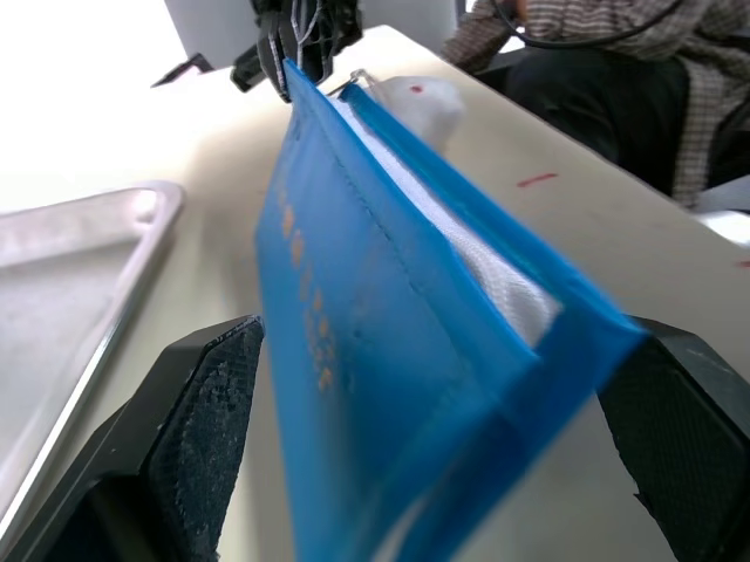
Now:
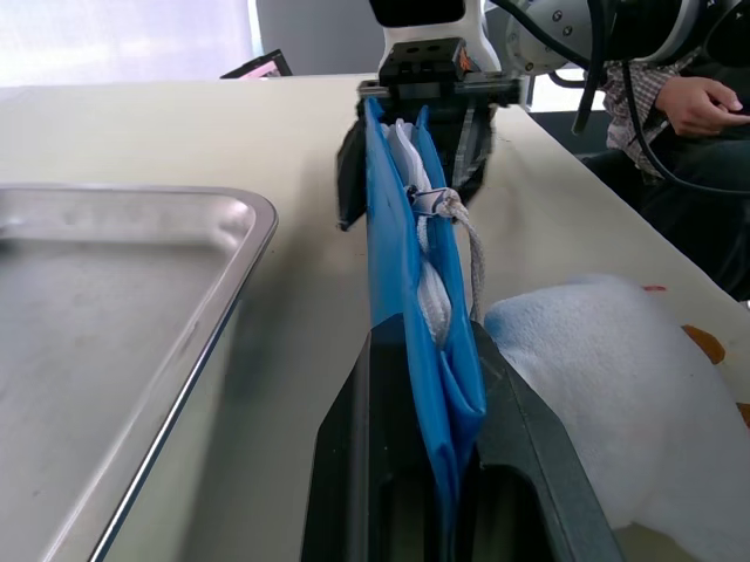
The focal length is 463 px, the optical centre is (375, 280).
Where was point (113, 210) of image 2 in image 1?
[33, 228]
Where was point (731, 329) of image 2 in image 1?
[616, 199]
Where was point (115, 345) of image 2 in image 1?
[51, 346]
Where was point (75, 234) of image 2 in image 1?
[4, 260]
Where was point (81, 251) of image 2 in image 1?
[12, 274]
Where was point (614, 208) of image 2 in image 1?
[513, 120]
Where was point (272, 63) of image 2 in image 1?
[195, 68]
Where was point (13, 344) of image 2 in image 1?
out of view
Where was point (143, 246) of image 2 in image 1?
[71, 256]
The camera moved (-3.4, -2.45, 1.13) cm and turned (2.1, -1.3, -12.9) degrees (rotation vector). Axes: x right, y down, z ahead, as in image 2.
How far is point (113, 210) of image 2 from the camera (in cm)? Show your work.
Same point in image 1: (33, 228)
Lens distortion: small
Without the rotation = (33, 228) rotated by (-2.1, 1.3, 12.9) degrees = (69, 174)
Disparity in x = 69 - 113 = -44 px
Pixels from centre = 69 - 375 = -306 px
Depth = (focal length * move right - pixels from centre * move ahead) / disparity = (463 * (-3.4) - (-306) * 1.13) / (-44) = (-1574.2 - (-345.78)) / (-44) = -1228.42 / (-44) = 27.9 cm
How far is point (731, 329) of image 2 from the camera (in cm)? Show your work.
Same point in image 1: (616, 199)
Lens distortion: small
Without the rotation = (616, 199) rotated by (-2.1, 1.3, 12.9) degrees = (639, 273)
Disparity in x = 639 - 731 = -92 px
Pixels from centre = 639 - 375 = 264 px
Depth = (focal length * move right - pixels from centre * move ahead) / disparity = (463 * (-3.4) - 264 * 1.13) / (-92) = (-1574.2 - 298.32) / (-92) = -1872.52 / (-92) = 20.4 cm
